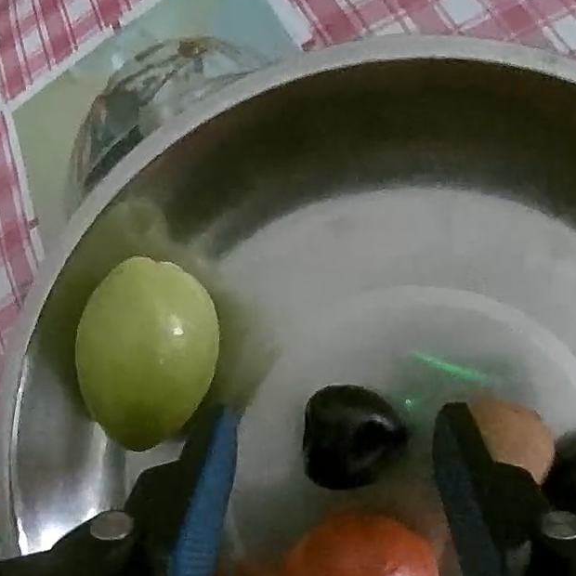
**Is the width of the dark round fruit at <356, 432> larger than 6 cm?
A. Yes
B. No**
B

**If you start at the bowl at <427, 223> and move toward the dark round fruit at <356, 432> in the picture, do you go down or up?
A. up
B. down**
B

